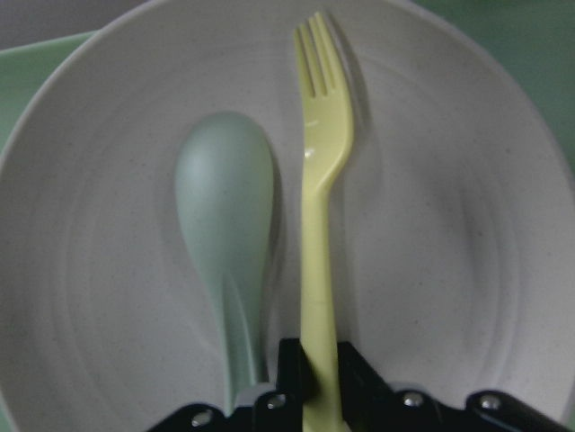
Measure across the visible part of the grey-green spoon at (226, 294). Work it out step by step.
Actual size ≈ 10.2 cm
Opposite edges: (226, 112), (226, 410)
Size in pixels = 410 − 112 = 298 px
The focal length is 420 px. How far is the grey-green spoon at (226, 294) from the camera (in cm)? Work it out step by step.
Depth = focal length × actual size ÷ size in pixels = 420 × 10.2 ÷ 298 = 14.4 cm
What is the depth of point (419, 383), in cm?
12.4
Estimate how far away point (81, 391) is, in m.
0.157
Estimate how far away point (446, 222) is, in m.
0.152
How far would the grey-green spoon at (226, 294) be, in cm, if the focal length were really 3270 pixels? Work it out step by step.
Depth = focal length × actual size ÷ size in pixels = 3270 × 10.2 ÷ 298 = 111.9 cm
